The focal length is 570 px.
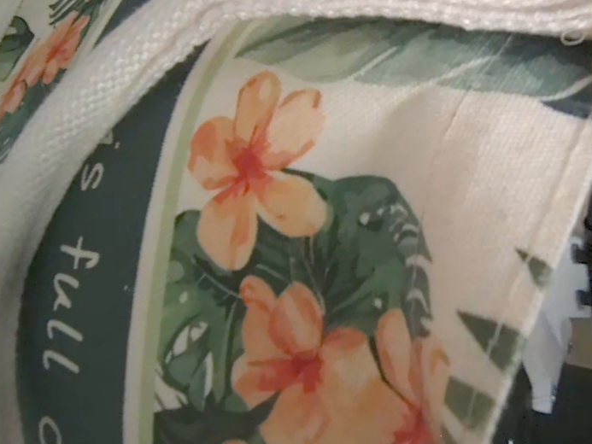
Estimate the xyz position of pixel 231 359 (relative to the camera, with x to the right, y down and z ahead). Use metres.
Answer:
(-0.011, 0.026, 0.133)

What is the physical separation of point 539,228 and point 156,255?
91mm

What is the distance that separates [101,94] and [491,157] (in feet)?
0.36

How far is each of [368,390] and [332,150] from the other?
0.05 meters

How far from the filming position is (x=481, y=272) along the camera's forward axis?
0.10 metres

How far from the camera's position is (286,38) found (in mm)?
143

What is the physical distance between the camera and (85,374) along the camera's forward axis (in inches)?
6.30

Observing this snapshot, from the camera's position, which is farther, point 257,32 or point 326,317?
point 257,32

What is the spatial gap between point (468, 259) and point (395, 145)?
29mm

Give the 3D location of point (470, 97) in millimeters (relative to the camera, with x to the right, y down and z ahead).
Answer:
(35, -23, 110)

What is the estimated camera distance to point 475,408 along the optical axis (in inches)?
3.63

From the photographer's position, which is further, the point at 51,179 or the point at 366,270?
the point at 51,179

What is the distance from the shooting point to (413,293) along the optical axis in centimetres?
10.9

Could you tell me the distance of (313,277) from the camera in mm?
126

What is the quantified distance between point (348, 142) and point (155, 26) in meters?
0.07

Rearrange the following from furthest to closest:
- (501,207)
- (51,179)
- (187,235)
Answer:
1. (51,179)
2. (187,235)
3. (501,207)

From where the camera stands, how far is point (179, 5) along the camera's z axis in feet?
0.52

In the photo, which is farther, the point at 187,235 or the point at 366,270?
the point at 187,235

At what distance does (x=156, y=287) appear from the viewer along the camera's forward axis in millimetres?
148

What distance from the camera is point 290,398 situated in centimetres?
12.3

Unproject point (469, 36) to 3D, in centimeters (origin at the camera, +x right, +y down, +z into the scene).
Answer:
(3.7, -3.7, 11.5)

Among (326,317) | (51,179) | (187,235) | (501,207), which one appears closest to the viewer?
(501,207)

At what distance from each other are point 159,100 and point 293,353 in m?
0.07
